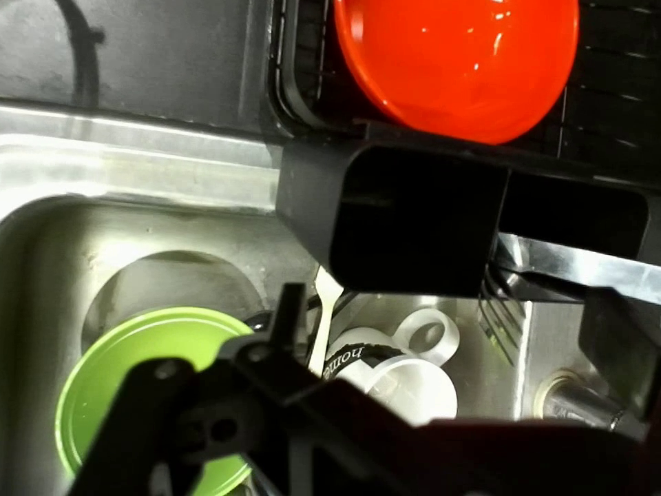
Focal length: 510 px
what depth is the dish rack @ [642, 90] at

Its depth is about 360 millimeters.

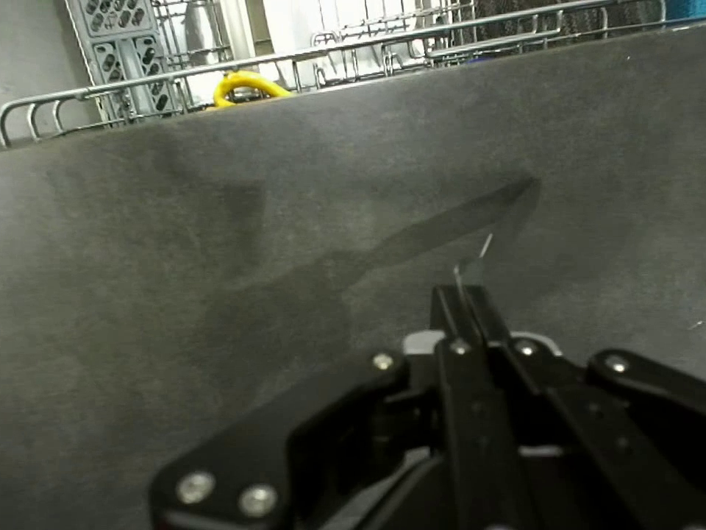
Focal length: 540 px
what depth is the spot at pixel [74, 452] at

Its depth is about 273 millimeters.

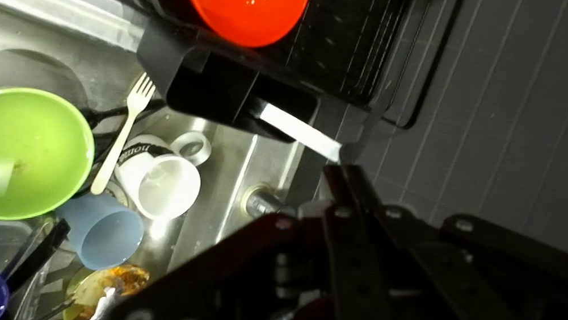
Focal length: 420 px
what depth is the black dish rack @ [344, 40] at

Its depth is about 545 millimeters.

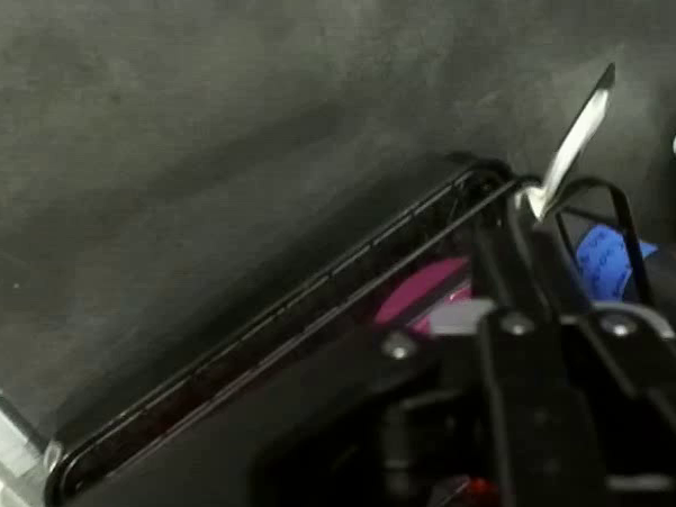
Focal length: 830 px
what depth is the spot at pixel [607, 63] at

Its depth is about 506 millimeters.

